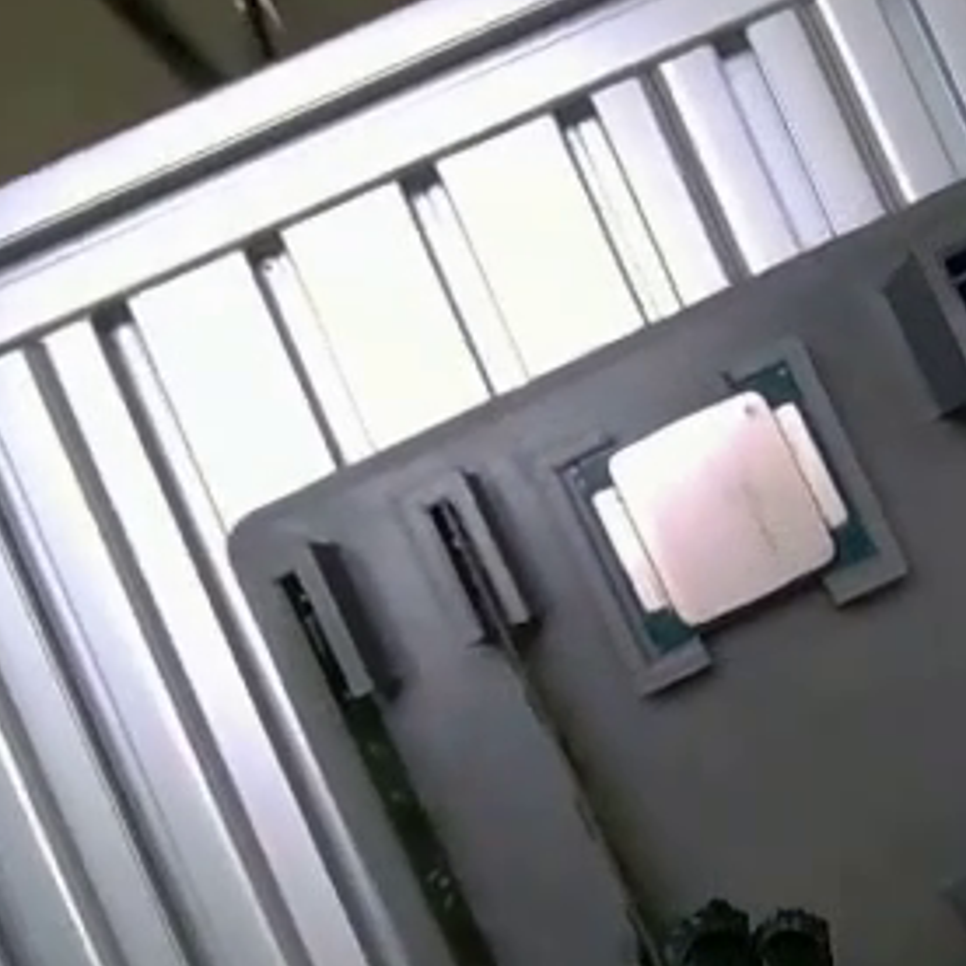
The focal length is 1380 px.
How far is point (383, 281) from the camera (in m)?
0.321
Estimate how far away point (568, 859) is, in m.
0.309
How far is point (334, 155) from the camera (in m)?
0.322
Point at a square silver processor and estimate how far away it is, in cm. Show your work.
Position in the image: (726, 523)
Opposite edges: (620, 557), (819, 463)
Size in pixels = √((819 − 620)² + (557 − 463)²) = 220 px
Real size ≈ 4.8 cm
Depth = focal length × real size / size in pixels = 1380 × 4.8 / 220 = 30.1 cm
